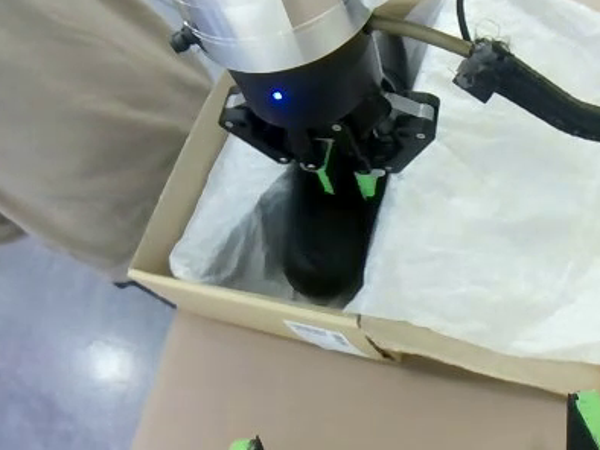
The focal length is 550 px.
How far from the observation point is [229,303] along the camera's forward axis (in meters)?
0.417

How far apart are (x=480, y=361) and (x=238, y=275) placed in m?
0.224

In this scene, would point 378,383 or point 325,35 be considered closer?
point 325,35

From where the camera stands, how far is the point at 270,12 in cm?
20.0

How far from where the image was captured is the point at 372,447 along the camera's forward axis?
43.5 cm

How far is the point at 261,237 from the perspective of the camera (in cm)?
48.8

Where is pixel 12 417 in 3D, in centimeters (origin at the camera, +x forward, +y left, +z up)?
(190.0, 115.7, -73.3)

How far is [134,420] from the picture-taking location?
1664 millimetres

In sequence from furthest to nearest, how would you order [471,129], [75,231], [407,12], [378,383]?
1. [75,231]
2. [407,12]
3. [378,383]
4. [471,129]

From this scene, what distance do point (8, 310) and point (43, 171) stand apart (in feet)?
6.116

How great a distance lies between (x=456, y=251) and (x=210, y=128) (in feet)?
0.879

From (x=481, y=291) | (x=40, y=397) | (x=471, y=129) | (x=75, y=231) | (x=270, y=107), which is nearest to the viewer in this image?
(x=270, y=107)

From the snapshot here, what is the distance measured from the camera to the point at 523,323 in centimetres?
37.7

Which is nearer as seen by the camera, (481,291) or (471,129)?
(481,291)

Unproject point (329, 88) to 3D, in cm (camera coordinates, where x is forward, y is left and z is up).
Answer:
(25.5, -1.3, 6.4)

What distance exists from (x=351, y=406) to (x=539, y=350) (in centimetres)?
17.2

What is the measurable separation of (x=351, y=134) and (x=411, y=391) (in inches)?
9.65

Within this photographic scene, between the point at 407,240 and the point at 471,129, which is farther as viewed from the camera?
the point at 471,129

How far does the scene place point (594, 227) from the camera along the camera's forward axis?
41.4 cm

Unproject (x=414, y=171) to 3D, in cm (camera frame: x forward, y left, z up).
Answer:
(39.6, -8.3, 4.0)

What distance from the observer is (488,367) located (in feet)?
1.218

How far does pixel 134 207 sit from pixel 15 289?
1797mm

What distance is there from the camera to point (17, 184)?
59.0cm
